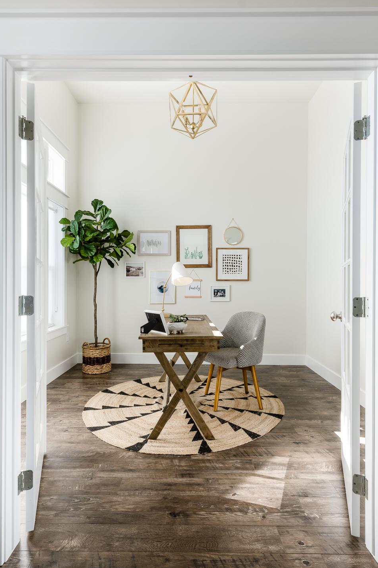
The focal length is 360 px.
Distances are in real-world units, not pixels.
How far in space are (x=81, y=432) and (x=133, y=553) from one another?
1379 millimetres

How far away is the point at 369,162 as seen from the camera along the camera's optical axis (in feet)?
5.11

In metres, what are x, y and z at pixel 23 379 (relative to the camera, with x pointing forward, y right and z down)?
(3.41, -1.57, 0.91)

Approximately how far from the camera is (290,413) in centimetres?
315

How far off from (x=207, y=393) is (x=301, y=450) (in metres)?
1.26

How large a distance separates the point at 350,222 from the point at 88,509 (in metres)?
1.97

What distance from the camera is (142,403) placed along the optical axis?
3.35 metres

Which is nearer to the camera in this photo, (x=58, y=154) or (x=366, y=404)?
(x=366, y=404)

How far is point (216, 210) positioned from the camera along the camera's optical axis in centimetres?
500

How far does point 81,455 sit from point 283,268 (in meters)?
3.59

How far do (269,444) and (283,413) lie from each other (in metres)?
0.63

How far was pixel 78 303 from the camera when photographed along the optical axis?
5.10m

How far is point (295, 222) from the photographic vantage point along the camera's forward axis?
16.4ft

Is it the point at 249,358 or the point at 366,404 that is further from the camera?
the point at 249,358

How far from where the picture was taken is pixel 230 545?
5.20ft

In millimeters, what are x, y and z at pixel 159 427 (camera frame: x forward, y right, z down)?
(2622, -219, 1045)

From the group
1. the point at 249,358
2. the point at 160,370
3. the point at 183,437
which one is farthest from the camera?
the point at 160,370

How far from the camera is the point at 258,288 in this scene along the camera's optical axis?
5.01 meters

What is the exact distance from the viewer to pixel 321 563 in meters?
1.48

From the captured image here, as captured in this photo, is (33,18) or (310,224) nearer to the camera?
(33,18)

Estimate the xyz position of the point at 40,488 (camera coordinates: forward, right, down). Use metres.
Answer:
(2.04, -0.85, 1.16)

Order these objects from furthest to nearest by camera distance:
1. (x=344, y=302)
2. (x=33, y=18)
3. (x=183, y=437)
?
(x=183, y=437)
(x=344, y=302)
(x=33, y=18)

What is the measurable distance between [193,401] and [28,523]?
1.91m
